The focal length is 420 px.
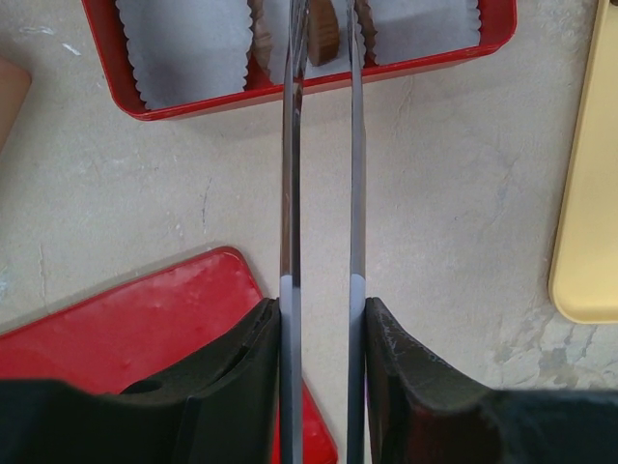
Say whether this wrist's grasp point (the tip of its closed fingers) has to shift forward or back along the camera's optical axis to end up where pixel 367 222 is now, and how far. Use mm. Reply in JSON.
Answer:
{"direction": "forward", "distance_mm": 135}

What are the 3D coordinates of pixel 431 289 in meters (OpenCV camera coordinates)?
(0.090, 0.042, 0.299)

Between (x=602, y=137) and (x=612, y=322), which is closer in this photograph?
(x=602, y=137)

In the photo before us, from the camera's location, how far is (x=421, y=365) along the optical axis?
0.083 metres

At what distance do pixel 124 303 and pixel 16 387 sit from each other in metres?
0.273

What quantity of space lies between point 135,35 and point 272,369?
20.7 centimetres

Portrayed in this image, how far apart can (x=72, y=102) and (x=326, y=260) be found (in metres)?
0.182

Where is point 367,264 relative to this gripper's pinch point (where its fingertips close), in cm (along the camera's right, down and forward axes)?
(3.6, -0.4, 14.3)

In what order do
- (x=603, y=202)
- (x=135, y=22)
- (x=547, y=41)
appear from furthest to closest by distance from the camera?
(x=603, y=202)
(x=547, y=41)
(x=135, y=22)

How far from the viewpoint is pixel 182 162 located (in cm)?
26.8

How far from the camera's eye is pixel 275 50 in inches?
9.14

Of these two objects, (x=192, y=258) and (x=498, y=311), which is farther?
(x=498, y=311)

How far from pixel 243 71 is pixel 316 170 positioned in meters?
0.074

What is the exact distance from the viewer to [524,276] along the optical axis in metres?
0.300

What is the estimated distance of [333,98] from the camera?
26.1 centimetres

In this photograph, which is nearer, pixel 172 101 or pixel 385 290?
pixel 172 101

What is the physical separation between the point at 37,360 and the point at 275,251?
0.583 ft

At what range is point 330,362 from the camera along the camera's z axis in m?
0.310

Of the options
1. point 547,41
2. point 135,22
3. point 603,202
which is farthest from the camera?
point 603,202

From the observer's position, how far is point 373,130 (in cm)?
26.8

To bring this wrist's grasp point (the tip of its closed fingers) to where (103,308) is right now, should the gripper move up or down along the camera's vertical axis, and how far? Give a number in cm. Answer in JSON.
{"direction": "down", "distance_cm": 2.5}

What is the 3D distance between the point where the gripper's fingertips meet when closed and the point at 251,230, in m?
0.143

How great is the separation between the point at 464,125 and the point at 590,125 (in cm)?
9.1

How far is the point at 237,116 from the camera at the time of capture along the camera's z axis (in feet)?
0.860

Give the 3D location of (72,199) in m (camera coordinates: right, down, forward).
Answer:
(-0.146, -0.020, 0.271)

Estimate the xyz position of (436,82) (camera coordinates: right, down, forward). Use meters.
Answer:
(0.083, -0.096, 0.261)

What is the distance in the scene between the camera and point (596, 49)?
0.252 m
